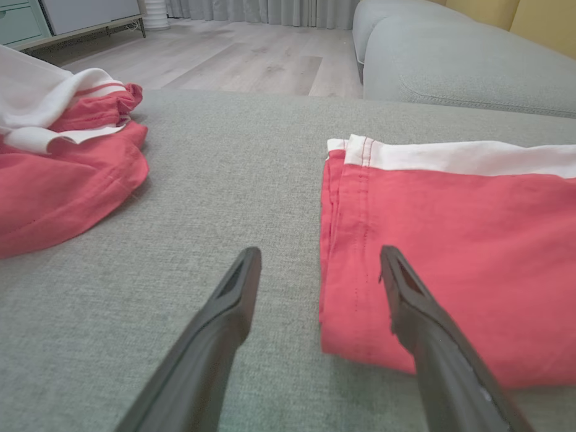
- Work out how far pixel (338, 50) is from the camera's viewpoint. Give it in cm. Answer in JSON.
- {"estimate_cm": 234}
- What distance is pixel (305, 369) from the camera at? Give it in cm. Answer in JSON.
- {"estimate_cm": 12}
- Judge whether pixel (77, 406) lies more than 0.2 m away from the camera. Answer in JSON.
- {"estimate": false}
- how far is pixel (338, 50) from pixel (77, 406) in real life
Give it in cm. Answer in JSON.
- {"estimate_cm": 264}
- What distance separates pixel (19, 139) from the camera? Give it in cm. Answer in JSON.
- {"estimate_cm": 18}
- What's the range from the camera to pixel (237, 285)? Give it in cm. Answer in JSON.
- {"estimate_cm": 8}
